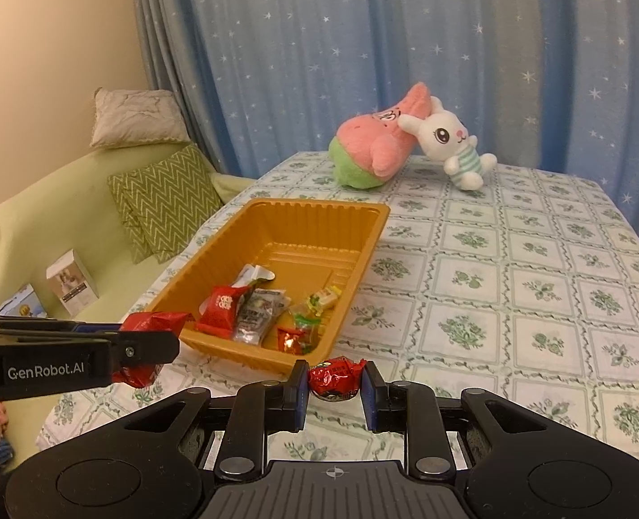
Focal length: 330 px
Estimate the distance between the camera and the spot at (x=503, y=148). [m]
Answer: 0.703 m.
Would you say the spot at (x=414, y=390) is behind the spot at (x=228, y=320), depth-wise, from the camera's view?
Answer: Nope.
checking depth order, the spot at (x=214, y=175) or the spot at (x=180, y=372) nearer the camera?
Answer: The spot at (x=180, y=372).
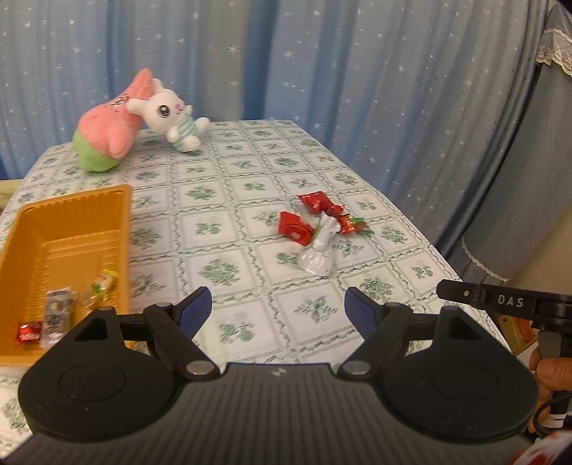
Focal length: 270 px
Estimate the distance between the camera and the spot at (x=429, y=113). [m]
Answer: 0.918 m.
Would you say the spot at (x=262, y=64) is behind the spot at (x=83, y=260), depth-wise, from the camera's view?
Answer: Yep.
checking depth order, the spot at (x=399, y=66) or the spot at (x=277, y=289) nearer the camera?
Answer: The spot at (x=277, y=289).
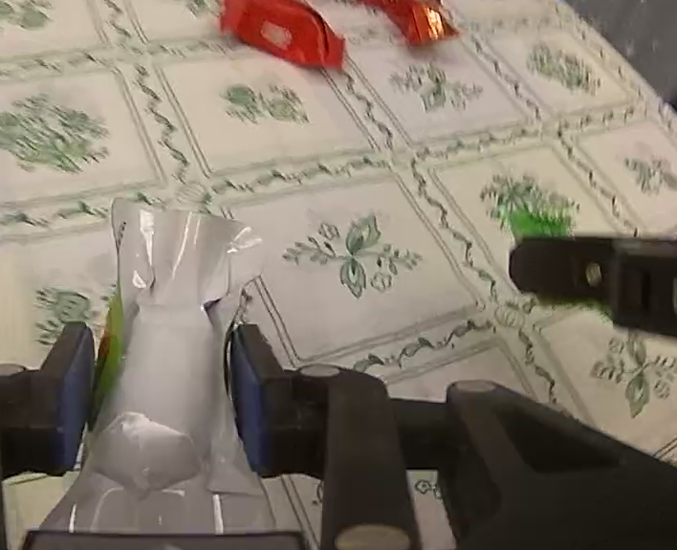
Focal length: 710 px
Estimate the distance between the camera and the spot at (x=155, y=489). [m]
Answer: 0.116 m.
Would you say the spot at (x=334, y=350) is behind the spot at (x=43, y=52), depth-wise, from the camera's view?
Answer: Nope.
checking depth order, the spot at (x=181, y=166) or the spot at (x=148, y=496) nearer the camera?
Answer: The spot at (x=148, y=496).
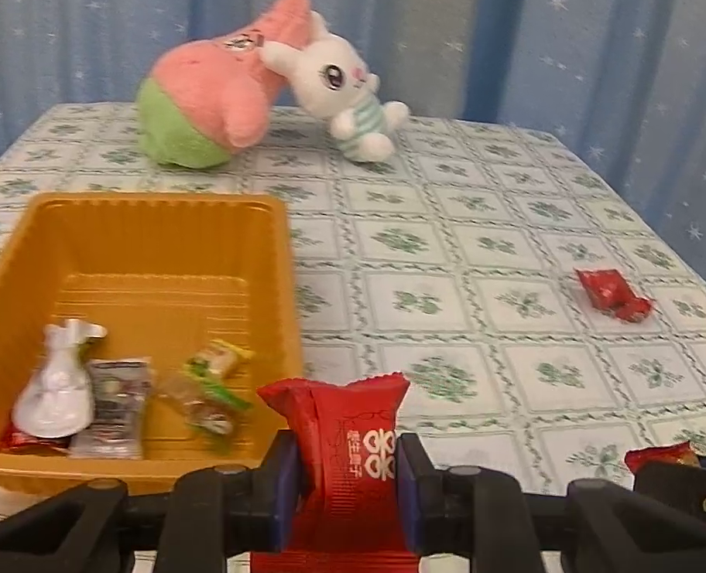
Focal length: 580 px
Estimate the distance between the camera and the spot at (x=173, y=522). [m]
Answer: 0.080 m.
Would you say the spot at (x=611, y=531) is behind the spot at (x=6, y=259), depth-wise, from the camera's view?
Answer: Nope.
checking depth order, the spot at (x=75, y=398) or the spot at (x=153, y=284) nearer the camera?
Answer: The spot at (x=75, y=398).
